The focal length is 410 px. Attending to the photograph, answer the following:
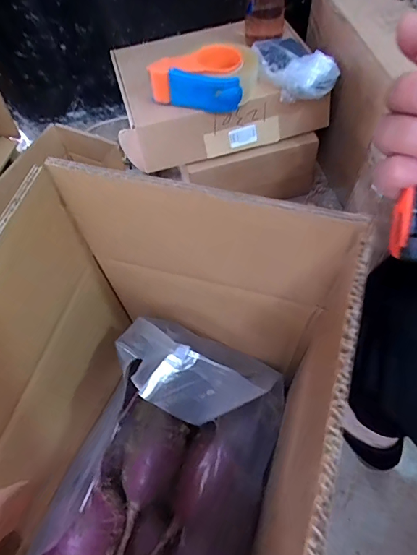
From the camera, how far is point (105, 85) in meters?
0.892

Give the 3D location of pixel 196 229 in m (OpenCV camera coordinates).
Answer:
(-0.008, -0.031, 0.265)

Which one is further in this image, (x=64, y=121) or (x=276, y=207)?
(x=64, y=121)

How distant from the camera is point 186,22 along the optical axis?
0.847 meters

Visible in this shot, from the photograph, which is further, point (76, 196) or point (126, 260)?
point (126, 260)

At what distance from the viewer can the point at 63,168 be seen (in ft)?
0.815

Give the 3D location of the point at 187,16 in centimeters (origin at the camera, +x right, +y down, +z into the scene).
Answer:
(-4.4, -54.0, 83.7)

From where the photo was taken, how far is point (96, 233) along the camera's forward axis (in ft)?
1.006

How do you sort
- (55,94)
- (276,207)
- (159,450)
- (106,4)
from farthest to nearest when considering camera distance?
1. (55,94)
2. (106,4)
3. (159,450)
4. (276,207)

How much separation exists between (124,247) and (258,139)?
0.513 metres

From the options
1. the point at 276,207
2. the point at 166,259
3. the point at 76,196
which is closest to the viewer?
the point at 276,207

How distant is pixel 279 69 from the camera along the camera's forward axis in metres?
0.720

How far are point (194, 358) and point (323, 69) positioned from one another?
57.3 centimetres

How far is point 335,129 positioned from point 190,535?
696mm

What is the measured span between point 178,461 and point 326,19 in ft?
2.583

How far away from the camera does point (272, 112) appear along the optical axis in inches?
28.57

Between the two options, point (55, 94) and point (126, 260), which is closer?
point (126, 260)

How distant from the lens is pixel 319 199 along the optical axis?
0.859 m

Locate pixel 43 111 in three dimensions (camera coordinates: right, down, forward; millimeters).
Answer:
(-365, -368, 900)

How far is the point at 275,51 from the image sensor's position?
0.740 meters

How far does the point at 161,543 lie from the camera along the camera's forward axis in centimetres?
37.9

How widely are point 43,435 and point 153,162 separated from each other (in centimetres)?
53.1

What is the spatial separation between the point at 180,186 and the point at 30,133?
0.846 meters
